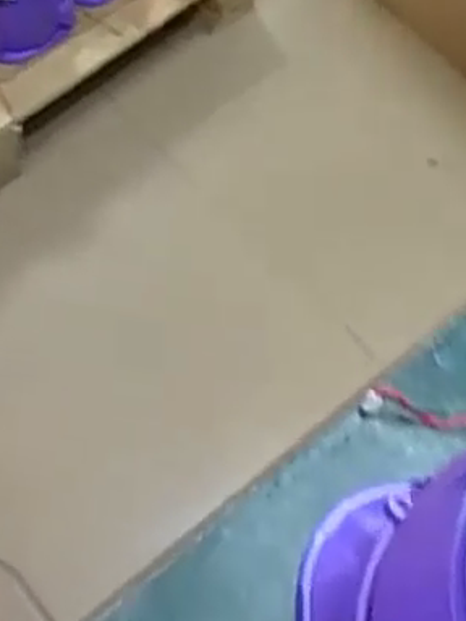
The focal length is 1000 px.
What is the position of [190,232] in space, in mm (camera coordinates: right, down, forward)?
(-59, -106, 1346)

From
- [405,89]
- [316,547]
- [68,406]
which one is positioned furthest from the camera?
[405,89]

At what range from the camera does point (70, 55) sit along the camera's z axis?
1.225 meters

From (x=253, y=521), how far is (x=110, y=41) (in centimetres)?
102.3

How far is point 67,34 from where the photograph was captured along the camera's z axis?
1.232 m

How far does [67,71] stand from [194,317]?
0.358m

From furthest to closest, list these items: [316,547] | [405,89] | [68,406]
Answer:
[405,89], [68,406], [316,547]

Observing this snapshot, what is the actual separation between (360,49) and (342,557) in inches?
48.85

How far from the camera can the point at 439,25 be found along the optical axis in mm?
1482

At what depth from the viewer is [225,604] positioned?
0.318 m

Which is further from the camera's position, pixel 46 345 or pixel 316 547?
pixel 46 345

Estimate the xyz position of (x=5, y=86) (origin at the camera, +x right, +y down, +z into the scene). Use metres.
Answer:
(-0.271, -0.267, 1.163)

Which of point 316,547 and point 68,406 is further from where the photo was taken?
point 68,406

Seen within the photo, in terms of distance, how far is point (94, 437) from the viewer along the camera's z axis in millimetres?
1294

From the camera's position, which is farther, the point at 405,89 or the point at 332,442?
the point at 405,89

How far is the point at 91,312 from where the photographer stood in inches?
52.08

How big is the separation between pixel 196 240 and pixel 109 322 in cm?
16.2

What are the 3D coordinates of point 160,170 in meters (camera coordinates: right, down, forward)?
(-0.100, -0.194, 1.375)

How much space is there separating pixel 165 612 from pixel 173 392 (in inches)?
38.88

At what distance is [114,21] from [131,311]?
0.378m

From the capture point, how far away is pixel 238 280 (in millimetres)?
1338

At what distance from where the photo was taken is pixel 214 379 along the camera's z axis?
129.6 cm

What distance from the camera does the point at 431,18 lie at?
1.481m
